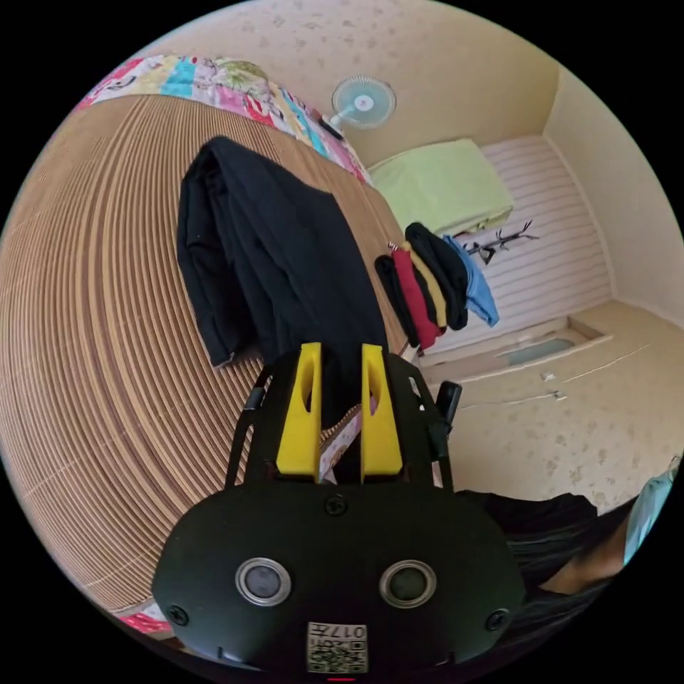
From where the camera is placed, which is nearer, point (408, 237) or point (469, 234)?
point (408, 237)

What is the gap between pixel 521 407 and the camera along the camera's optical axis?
3.271ft

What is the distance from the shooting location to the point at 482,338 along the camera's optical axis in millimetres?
2089

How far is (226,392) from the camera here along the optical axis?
0.774ft

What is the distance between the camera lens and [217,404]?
0.732ft

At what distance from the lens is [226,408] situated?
9.09 inches

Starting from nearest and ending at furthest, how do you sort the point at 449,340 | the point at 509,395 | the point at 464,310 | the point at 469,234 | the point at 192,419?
the point at 192,419
the point at 464,310
the point at 509,395
the point at 469,234
the point at 449,340

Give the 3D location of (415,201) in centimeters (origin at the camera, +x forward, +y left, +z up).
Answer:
(151.9, -65.9, 138.5)

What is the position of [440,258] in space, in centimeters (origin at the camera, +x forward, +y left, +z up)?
(60.2, -32.8, 30.8)

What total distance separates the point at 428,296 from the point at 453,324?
5.27 inches

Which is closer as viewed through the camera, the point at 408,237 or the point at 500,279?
the point at 408,237

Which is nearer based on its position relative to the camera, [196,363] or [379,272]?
[196,363]

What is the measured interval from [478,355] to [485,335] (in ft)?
0.846

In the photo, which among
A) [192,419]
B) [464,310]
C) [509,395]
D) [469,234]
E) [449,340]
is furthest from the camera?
[449,340]

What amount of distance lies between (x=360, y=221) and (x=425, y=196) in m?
1.439

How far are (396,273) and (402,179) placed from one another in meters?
1.655

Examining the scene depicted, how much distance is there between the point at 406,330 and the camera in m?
0.690

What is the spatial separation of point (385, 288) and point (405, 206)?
4.956ft

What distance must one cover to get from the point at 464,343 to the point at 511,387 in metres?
1.076

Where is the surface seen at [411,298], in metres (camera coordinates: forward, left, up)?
(0.648, -0.226, 0.173)

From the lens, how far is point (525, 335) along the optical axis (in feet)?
5.706

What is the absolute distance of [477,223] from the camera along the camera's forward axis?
1.471m

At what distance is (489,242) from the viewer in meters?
1.591
